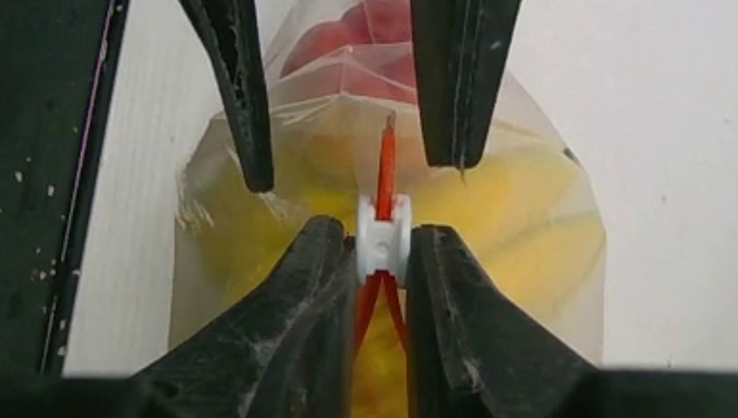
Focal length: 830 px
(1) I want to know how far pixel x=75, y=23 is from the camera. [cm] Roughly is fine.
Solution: Looks like 39cm.
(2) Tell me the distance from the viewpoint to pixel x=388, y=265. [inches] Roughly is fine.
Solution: That's 5in.
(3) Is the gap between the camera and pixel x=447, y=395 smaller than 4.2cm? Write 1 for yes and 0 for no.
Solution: 0
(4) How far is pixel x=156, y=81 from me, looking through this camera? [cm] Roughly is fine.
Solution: 40cm.
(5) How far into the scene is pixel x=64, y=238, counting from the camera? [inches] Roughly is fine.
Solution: I'd estimate 15in.
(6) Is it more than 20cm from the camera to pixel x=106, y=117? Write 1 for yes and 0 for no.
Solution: 1
